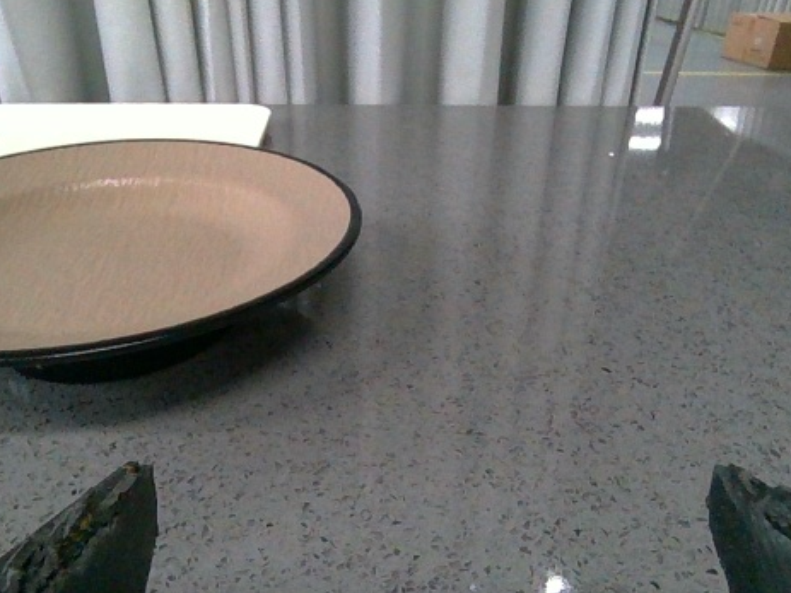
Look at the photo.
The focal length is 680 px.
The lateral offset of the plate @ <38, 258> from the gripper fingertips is 0.163 meters to the left.
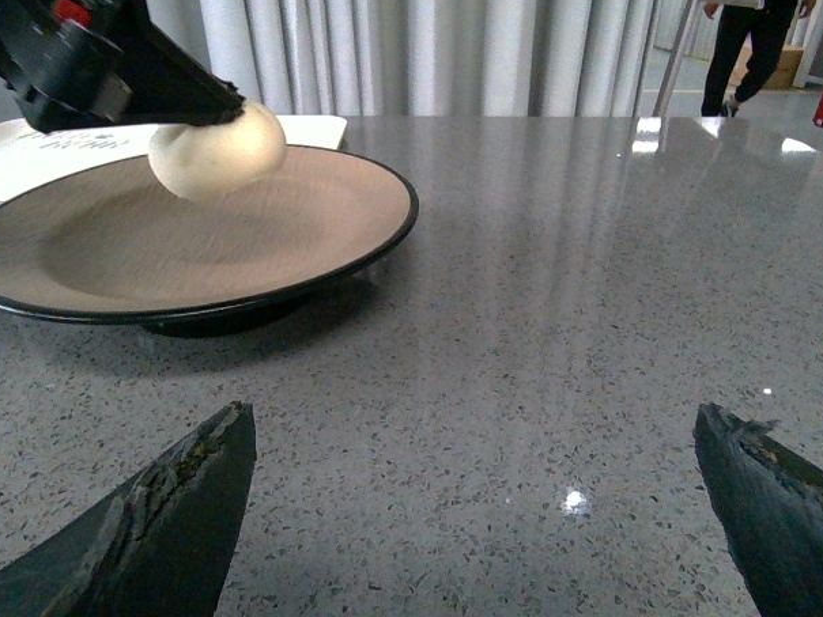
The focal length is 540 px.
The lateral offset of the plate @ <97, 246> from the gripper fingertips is 0.187 meters to the left.
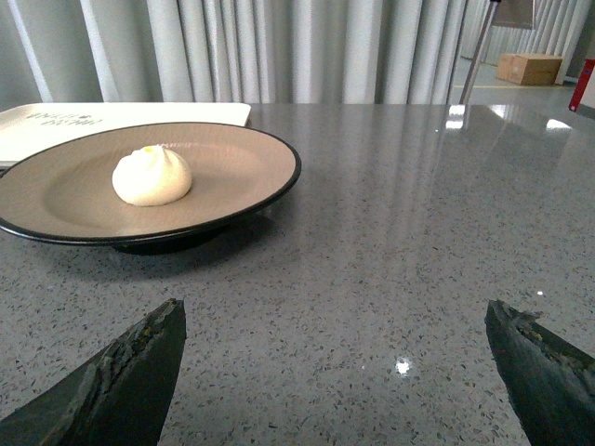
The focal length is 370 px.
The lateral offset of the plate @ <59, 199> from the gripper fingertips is 0.190 meters to the left.
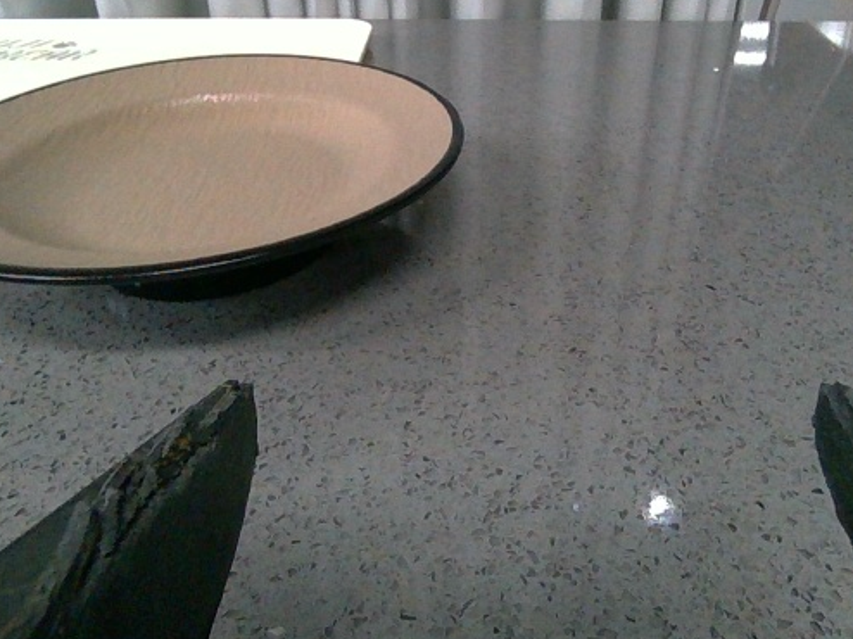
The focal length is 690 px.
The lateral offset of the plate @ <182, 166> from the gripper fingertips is 0.146 meters to the left.
